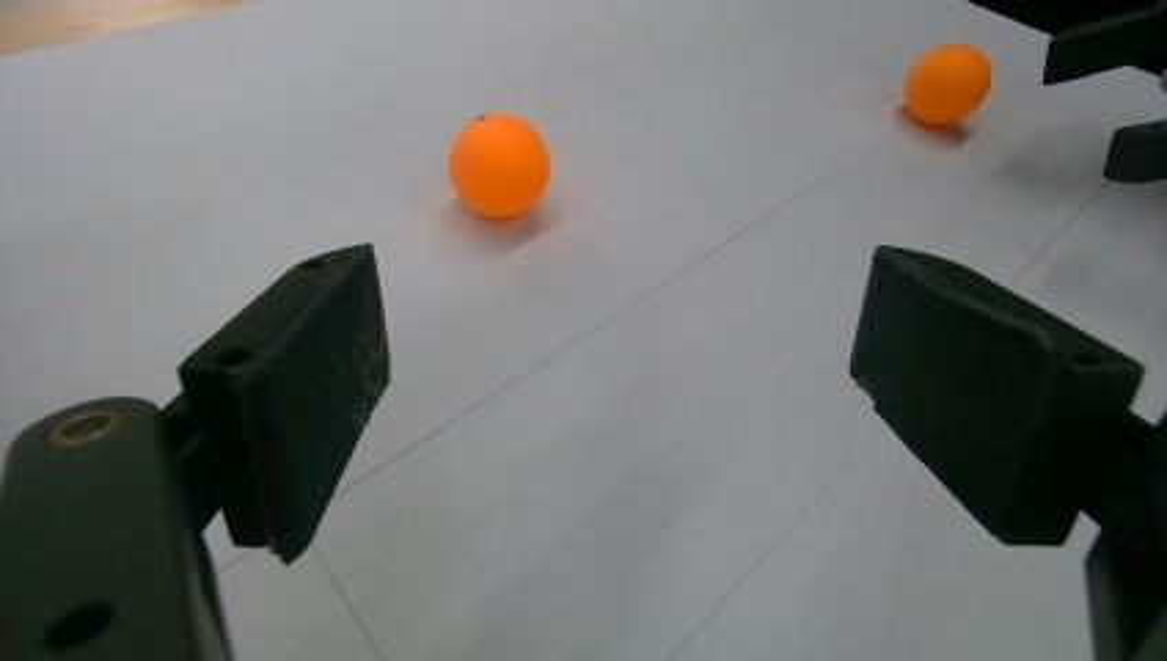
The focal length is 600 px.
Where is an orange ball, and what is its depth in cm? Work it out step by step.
Pixel: (499, 158)
Edges: (499, 114), (499, 218)
Size in the image = 218 − 114 = 104 px
True size ≈ 3.9 cm
Distance = focal length × true size ÷ size in the image = 600 × 3.9 ÷ 104 = 22.5 cm
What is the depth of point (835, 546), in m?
0.176
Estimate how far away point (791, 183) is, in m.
0.286
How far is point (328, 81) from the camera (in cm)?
29.9
